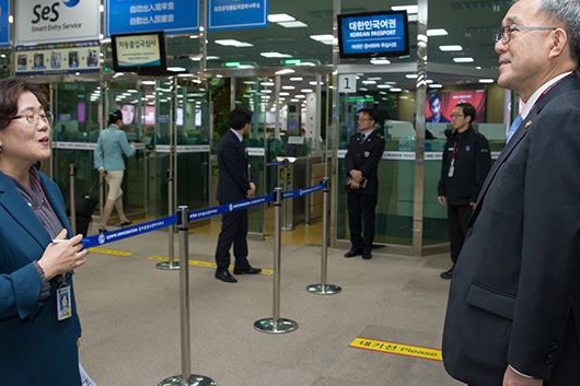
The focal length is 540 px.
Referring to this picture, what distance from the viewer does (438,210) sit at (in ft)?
23.7

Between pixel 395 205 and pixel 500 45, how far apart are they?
5763 mm

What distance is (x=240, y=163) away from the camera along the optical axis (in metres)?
5.71

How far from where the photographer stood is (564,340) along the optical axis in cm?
137

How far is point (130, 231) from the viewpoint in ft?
9.15

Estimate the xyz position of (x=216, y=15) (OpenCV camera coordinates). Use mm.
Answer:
(-1076, -2590, 7799)

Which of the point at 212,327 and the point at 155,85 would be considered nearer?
the point at 212,327

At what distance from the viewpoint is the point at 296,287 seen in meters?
5.49

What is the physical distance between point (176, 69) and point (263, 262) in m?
3.62

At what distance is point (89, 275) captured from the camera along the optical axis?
5.91 meters

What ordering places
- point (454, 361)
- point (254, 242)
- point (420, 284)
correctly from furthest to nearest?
point (254, 242) > point (420, 284) > point (454, 361)

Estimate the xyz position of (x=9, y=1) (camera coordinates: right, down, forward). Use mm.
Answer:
(-4937, -3374, 9475)

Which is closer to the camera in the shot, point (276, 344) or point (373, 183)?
point (276, 344)

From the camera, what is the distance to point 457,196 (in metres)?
5.77

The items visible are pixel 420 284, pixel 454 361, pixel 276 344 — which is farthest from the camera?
pixel 420 284

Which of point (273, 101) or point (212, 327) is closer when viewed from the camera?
point (212, 327)

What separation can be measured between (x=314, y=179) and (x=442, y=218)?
2.53m

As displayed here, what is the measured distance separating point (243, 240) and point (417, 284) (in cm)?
193

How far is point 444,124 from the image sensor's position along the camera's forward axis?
699cm

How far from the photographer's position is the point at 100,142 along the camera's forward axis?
8022 millimetres

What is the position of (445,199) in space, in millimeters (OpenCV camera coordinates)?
(1752, 72, 5992)

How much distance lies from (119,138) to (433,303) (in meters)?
5.23

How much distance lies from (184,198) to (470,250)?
25.8 feet
